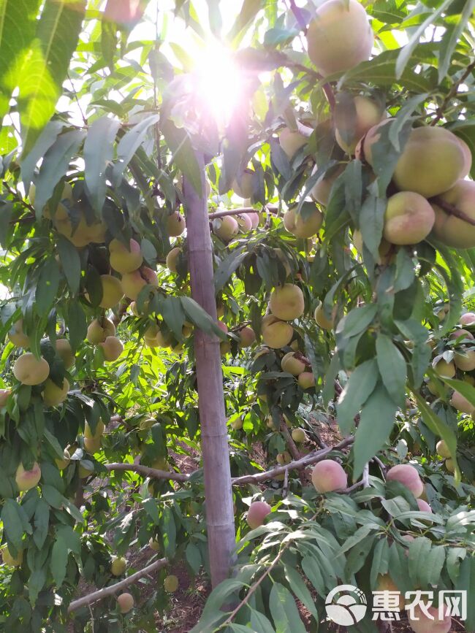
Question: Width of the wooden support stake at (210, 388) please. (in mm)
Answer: 45 mm.

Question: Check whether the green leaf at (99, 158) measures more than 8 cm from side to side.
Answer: No.

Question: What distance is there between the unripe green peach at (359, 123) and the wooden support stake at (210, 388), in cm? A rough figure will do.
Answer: 64 cm.

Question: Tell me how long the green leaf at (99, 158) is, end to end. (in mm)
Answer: 121 mm.

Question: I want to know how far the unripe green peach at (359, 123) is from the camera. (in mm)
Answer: 848 mm.

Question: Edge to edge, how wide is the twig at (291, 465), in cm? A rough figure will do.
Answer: 2 cm.

